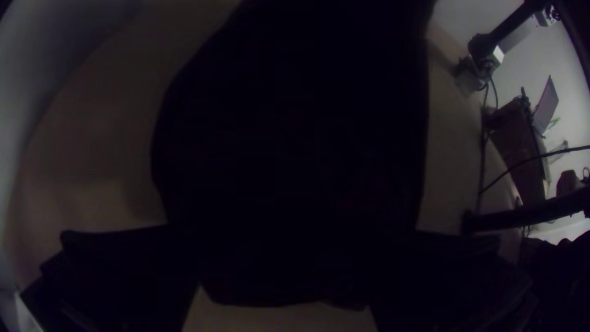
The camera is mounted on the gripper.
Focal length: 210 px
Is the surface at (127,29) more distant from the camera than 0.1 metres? Yes
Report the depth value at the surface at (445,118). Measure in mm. Around 292 millimetres
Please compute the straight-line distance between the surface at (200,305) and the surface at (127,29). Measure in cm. Around 47.5 centimetres
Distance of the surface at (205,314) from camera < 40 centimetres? Yes
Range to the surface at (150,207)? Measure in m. Around 0.198 metres
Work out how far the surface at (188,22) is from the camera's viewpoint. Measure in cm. Around 27.5 centimetres
